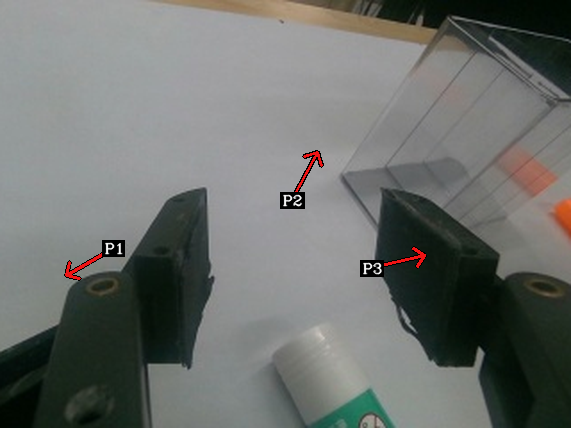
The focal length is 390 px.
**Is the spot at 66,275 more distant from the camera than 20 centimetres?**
No

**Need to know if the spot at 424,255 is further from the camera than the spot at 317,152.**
No

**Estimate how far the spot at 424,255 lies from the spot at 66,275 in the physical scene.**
About 12.4 centimetres

